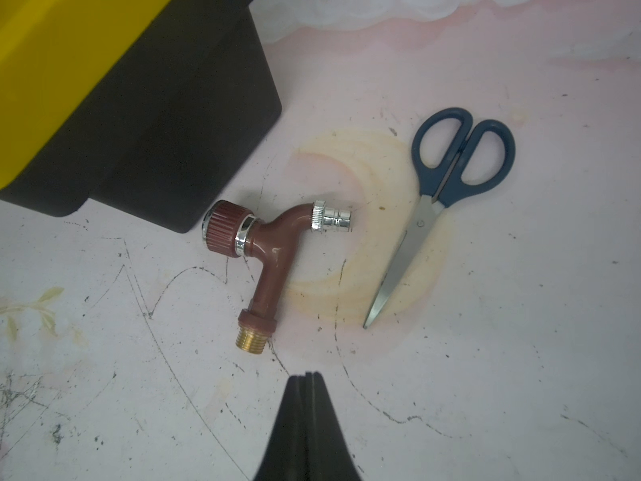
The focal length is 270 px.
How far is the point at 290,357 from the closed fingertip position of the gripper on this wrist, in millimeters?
106

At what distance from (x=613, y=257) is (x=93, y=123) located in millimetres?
302

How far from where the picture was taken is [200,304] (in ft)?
0.711

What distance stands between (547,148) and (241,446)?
29.7 cm

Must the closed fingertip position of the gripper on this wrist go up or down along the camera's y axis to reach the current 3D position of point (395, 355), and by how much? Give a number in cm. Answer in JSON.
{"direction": "down", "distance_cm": 2.4}

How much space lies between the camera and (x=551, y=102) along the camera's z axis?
0.215 meters

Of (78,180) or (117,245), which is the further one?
(117,245)

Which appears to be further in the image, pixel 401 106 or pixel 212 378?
pixel 401 106

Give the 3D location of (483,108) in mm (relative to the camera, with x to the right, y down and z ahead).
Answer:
(129, -99, 222)

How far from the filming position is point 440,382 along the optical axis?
0.592 ft

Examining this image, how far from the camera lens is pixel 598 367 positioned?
17.2 centimetres

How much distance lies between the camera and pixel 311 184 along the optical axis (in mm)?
228

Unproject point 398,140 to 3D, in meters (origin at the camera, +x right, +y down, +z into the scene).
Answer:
(0.064, -0.078, 0.226)

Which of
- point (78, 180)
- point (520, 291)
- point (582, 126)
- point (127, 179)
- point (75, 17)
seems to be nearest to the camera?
point (75, 17)

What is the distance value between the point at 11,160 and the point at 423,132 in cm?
24.0

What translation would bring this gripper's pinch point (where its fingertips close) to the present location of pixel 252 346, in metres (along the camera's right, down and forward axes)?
(-0.040, 0.018, 0.086)

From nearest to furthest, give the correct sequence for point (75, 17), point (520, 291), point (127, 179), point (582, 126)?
1. point (75, 17)
2. point (127, 179)
3. point (520, 291)
4. point (582, 126)

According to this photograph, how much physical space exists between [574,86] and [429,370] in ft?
0.743

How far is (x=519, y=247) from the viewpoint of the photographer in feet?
0.634

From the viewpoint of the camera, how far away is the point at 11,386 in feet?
0.736

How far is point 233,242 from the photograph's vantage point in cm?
19.0

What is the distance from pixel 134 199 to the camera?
6.38 inches

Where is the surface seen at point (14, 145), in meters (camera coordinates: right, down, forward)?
(-0.118, -0.034, 0.094)

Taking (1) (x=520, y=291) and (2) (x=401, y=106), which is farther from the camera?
(2) (x=401, y=106)

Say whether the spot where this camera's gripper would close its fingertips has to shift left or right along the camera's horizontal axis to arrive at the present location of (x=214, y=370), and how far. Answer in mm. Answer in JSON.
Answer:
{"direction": "left", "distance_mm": 76}

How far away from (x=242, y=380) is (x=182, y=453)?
64 millimetres

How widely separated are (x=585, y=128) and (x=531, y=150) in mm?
39
